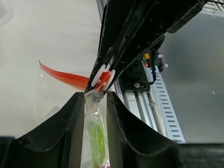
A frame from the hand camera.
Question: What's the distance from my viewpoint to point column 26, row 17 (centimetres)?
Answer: 54.5 centimetres

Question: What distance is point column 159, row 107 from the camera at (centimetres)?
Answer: 53.2 centimetres

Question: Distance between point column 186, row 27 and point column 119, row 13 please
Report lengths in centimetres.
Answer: 69.0 centimetres

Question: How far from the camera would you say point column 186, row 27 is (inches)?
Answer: 30.3 inches

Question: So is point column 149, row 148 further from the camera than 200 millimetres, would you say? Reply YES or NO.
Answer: NO

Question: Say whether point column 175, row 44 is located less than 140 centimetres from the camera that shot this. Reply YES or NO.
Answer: YES

